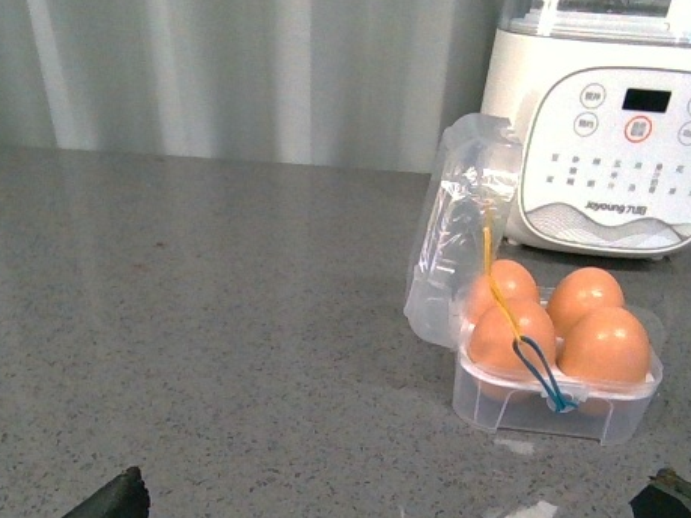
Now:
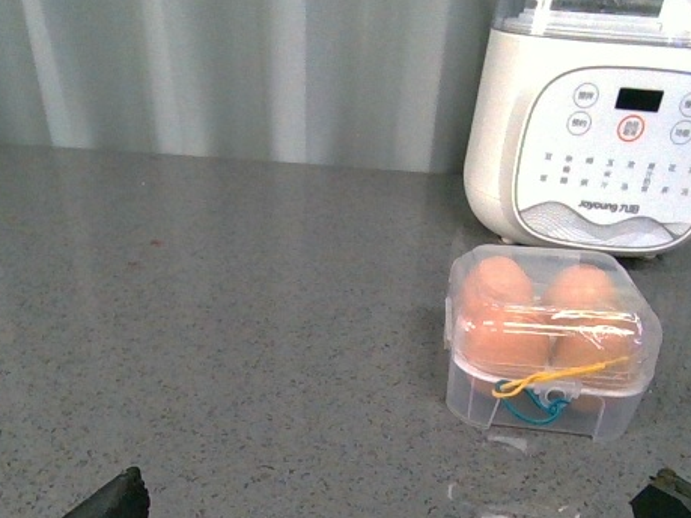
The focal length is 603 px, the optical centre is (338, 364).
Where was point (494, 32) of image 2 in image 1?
[500, 32]
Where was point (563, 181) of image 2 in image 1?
[570, 182]
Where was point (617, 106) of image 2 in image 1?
[625, 106]
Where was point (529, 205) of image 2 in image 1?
[535, 206]
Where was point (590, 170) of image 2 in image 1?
[597, 171]
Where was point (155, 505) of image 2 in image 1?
[160, 508]
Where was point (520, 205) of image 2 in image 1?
[526, 206]
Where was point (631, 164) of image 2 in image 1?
[639, 165]
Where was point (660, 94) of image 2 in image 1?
[667, 94]
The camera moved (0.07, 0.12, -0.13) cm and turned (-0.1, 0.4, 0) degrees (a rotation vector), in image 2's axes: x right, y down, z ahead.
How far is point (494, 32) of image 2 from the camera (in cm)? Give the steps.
In image 1: (500, 32)
Lens distortion: small
With the camera's turn undone = (500, 32) rotated by (0.1, -0.4, 0) degrees = (496, 31)
Shift in x = 496 - 494 = 2 px, too small to triangulate
Estimated depth ≈ 48.7 cm
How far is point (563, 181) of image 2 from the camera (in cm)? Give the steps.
In image 1: (570, 182)
Lens distortion: small
With the camera's turn undone = (570, 182) rotated by (0.1, -0.4, 0) degrees = (565, 181)
Shift in x = 565 - 563 = 2 px, too small to triangulate
Estimated depth ≈ 46.3 cm
